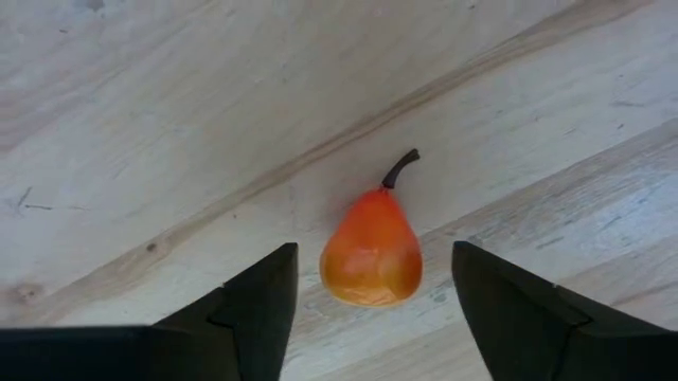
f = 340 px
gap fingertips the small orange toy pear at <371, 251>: 1 cm
